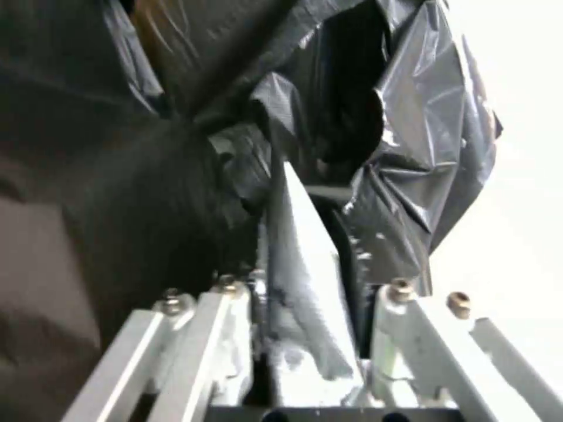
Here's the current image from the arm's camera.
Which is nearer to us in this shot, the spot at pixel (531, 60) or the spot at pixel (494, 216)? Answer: the spot at pixel (531, 60)
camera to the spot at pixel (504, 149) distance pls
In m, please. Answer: around 0.228m
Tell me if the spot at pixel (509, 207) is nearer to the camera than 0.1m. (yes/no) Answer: no
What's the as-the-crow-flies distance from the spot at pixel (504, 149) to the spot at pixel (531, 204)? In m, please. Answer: around 0.042m
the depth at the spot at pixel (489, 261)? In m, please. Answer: around 0.251m
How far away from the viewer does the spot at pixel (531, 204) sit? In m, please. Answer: around 0.231m
